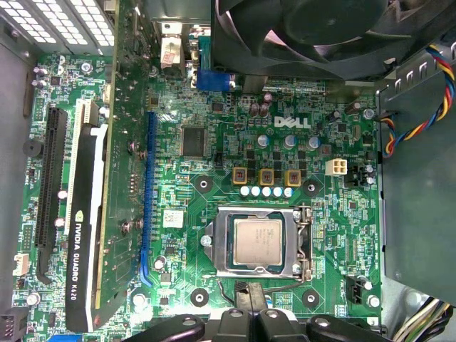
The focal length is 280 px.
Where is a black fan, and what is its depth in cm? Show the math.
Location: (344, 39)
Endpoints: (212, 39), (431, 39)
Size in pixels = 431 - 212 = 219 px
True size ~ 9.3 cm
Distance from the camera = focal length * true size / size in pixels = 280 * 9.3 / 219 = 11.9 cm
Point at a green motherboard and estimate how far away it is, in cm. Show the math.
Location: (208, 132)
Endpoints: (63, 174), (376, 155)
Size in pixels = sqrt((376 - 63)**2 + (174 - 155)**2) = 314 px
True size ~ 21.8 cm
Distance from the camera = focal length * true size / size in pixels = 280 * 21.8 / 314 = 19.4 cm
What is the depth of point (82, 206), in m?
0.12
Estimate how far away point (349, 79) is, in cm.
15.1
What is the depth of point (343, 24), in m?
0.11
